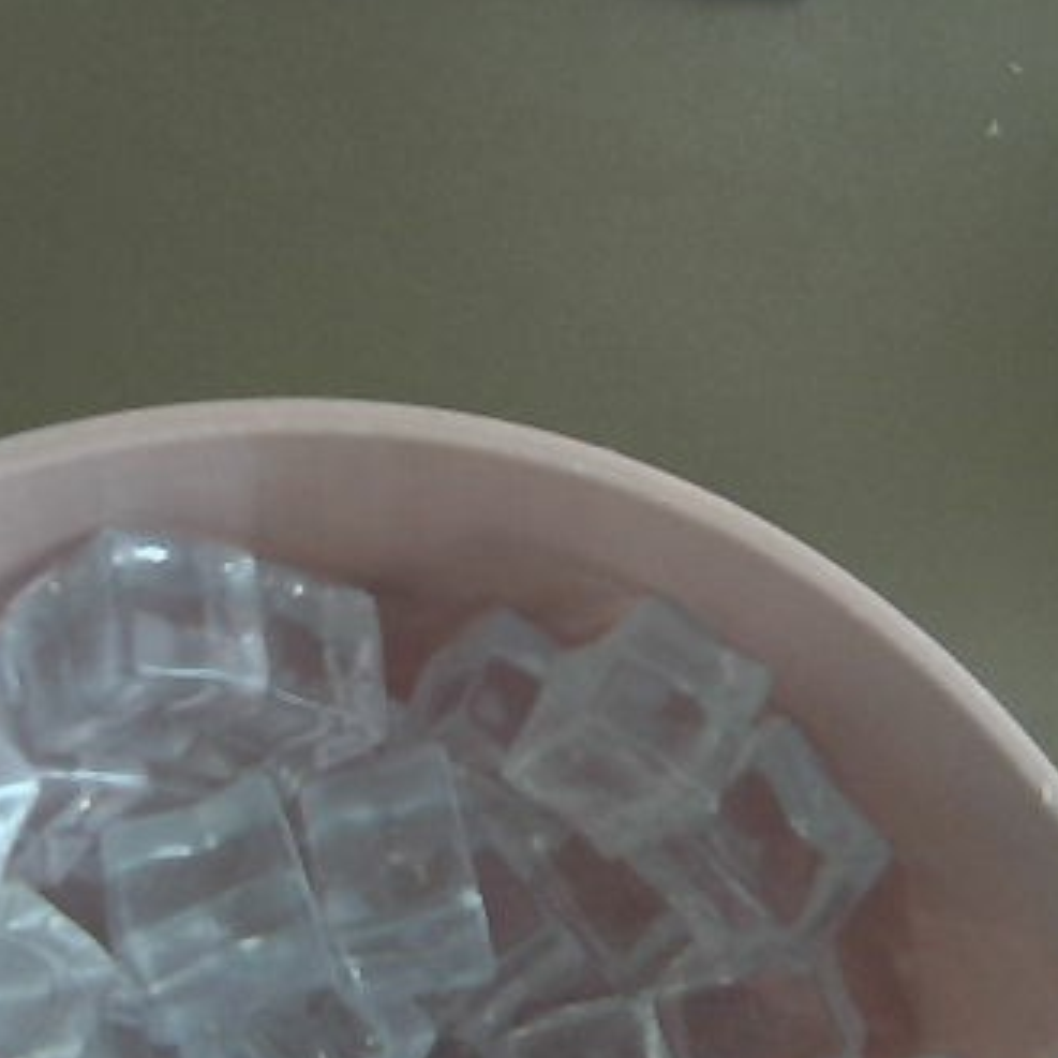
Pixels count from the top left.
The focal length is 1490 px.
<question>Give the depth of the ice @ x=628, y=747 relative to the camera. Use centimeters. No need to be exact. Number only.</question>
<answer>18</answer>
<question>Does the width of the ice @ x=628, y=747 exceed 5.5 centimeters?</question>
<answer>no</answer>
